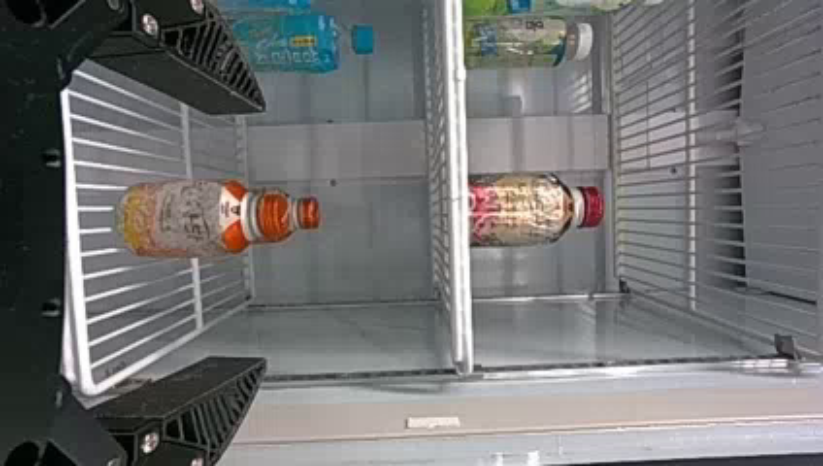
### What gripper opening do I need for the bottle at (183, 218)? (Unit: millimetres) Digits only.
62

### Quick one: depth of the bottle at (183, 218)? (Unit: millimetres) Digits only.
342

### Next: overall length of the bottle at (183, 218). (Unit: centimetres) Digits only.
19.8

